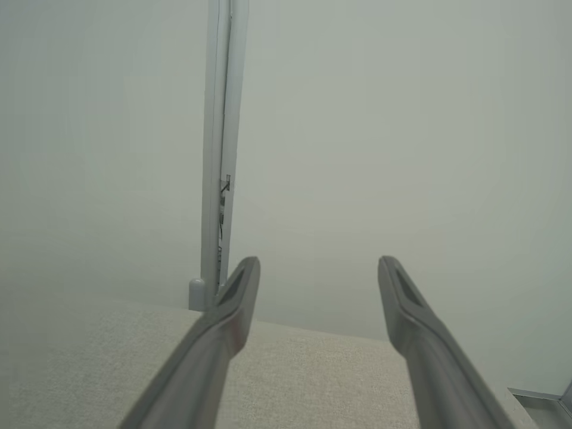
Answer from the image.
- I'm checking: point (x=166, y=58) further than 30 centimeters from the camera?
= yep
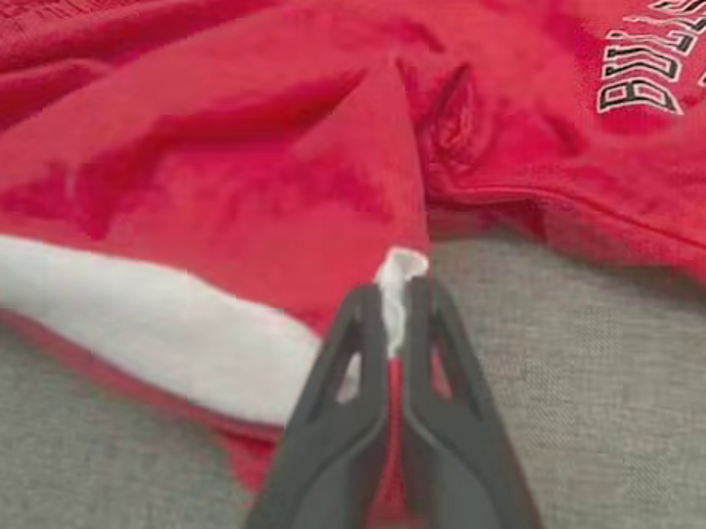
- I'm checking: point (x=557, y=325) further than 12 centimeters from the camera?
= yep
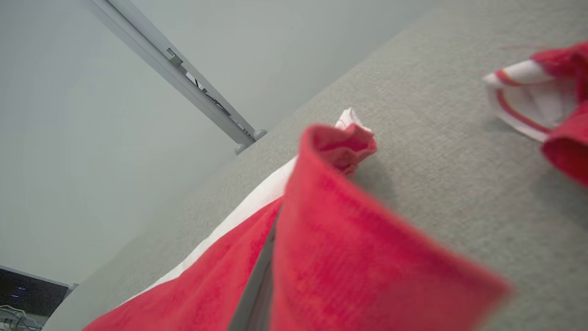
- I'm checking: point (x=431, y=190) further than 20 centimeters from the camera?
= nope
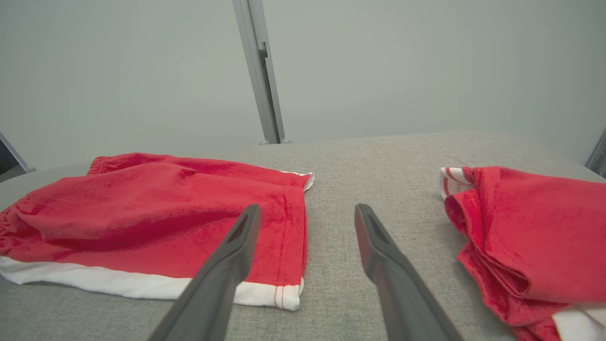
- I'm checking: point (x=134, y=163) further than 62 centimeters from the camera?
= nope
